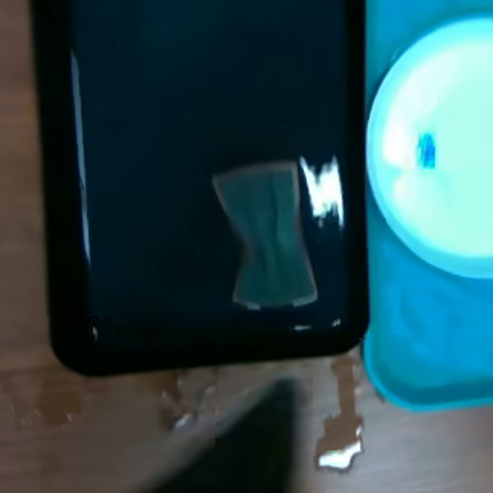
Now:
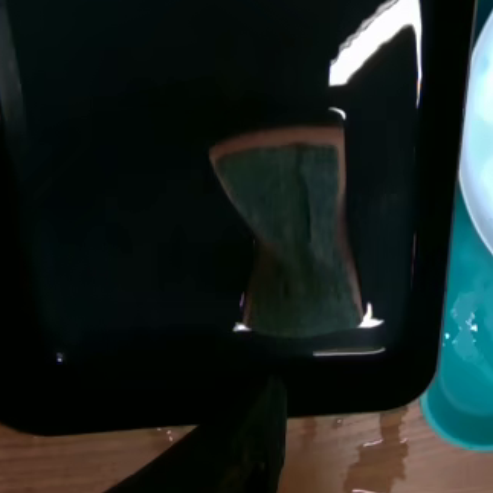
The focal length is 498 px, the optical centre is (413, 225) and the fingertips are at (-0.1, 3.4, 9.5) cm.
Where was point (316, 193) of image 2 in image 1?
[281, 201]
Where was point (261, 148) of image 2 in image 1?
[245, 174]
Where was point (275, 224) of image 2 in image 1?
[255, 223]
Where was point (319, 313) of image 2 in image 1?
[286, 286]
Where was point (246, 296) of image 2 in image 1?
[236, 277]
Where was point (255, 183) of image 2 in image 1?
[241, 196]
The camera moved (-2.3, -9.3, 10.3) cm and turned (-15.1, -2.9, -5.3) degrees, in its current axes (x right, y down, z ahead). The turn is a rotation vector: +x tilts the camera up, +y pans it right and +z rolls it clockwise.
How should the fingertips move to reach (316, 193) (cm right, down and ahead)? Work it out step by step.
Same point in image 1: (281, 201)
Lens distortion: small
With the camera's turn undone = (281, 201) rotated by (15.1, 2.9, 5.3) degrees = (311, 54)
Disparity in y = 54 - 193 = -139 px
Pixels from centre = 54 - 225 = -171 px
Depth = (focal length * move down - pixels from centre * move ahead) / disparity = (498 * (-9.3) - (-171) * 10.3) / (-139) = (-4631.4 - (-1761.3)) / (-139) = -2870.1 / (-139) = 20.6 cm
Right of the camera = (x - centre x) * depth / focal length = (316 - 413) * 20.6 / 498 = -4.0 cm
Down from the camera = (y - centre y) * depth / focal length = (193 - 225) * 20.6 / 498 = -1.3 cm
Offset = (right, down, depth) - fingertips = (-4.0, -1.3, 20.6) - (-0.1, 3.4, 9.5) = (-3.9, -4.7, 11.1) cm
Between the fingers? no
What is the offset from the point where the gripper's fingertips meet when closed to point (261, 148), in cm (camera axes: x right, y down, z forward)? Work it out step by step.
Same point in image 1: (245, 174)
Lens distortion: small
With the camera's turn undone = (245, 174) rotated by (15.1, 2.9, 5.3) degrees = (274, 21)
Disparity in y = 21 - 148 = -127 px
Pixels from centre = 21 - 225 = -204 px
Depth = (focal length * move down - pixels from centre * move ahead) / disparity = (498 * (-9.3) - (-204) * 10.3) / (-127) = (-4631.4 - (-2101.2)) / (-127) = -2530.2 / (-127) = 19.9 cm
Right of the camera = (x - centre x) * depth / focal length = (261 - 413) * 19.9 / 498 = -6.1 cm
Down from the camera = (y - centre y) * depth / focal length = (148 - 225) * 19.9 / 498 = -3.1 cm
Offset = (right, down, depth) - fingertips = (-6.1, -3.1, 19.9) - (-0.1, 3.4, 9.5) = (-6.0, -6.5, 10.4) cm
Between the fingers? no
